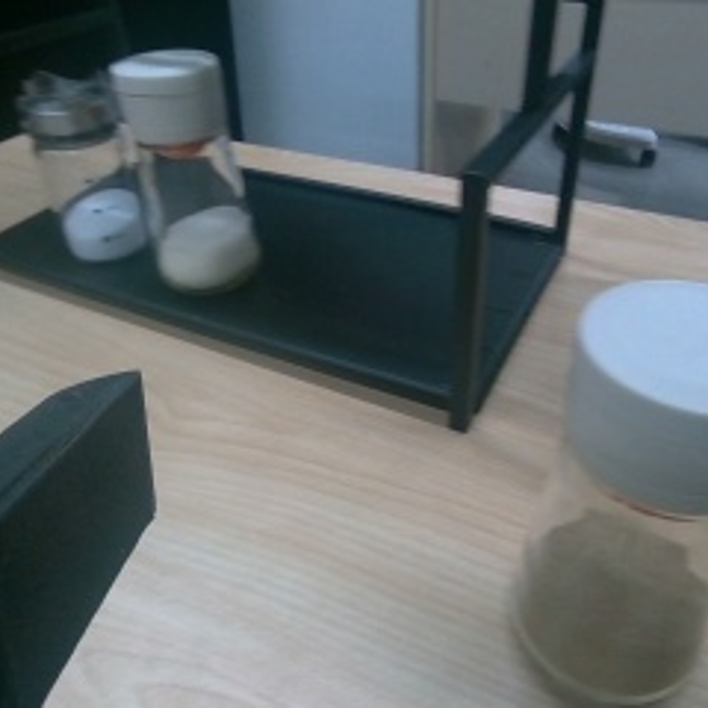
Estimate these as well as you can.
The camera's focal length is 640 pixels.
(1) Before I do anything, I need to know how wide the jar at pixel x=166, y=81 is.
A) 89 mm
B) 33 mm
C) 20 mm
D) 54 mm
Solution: D
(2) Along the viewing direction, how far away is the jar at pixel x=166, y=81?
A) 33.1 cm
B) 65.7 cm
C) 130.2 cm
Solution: A
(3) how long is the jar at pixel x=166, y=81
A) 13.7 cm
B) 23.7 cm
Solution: A
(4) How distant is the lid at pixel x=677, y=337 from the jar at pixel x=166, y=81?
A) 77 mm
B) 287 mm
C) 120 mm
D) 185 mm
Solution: B
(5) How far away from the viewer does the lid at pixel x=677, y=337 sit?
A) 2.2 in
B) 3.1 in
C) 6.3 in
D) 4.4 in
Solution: C
